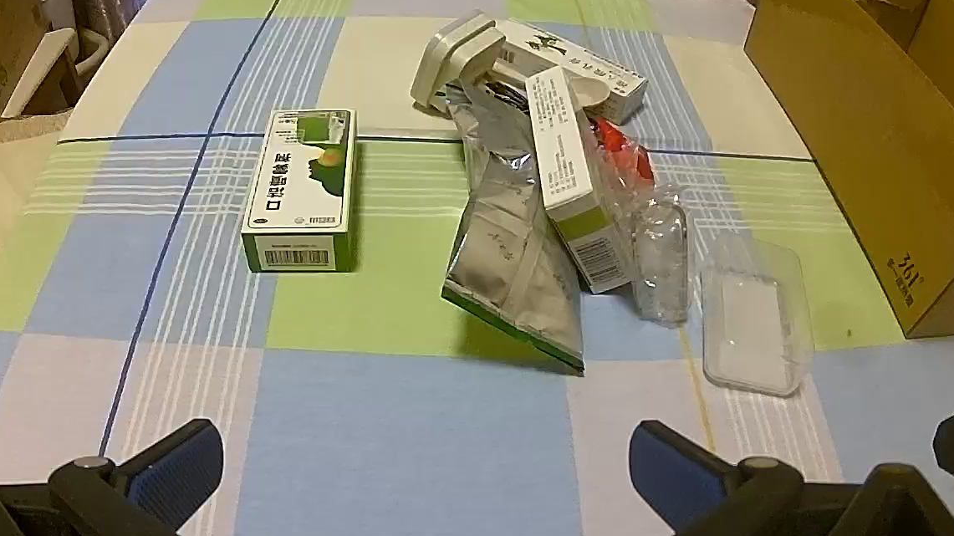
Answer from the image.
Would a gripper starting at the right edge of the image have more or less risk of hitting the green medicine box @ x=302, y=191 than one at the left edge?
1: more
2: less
2

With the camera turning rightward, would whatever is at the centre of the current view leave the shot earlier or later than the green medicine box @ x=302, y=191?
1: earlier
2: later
2

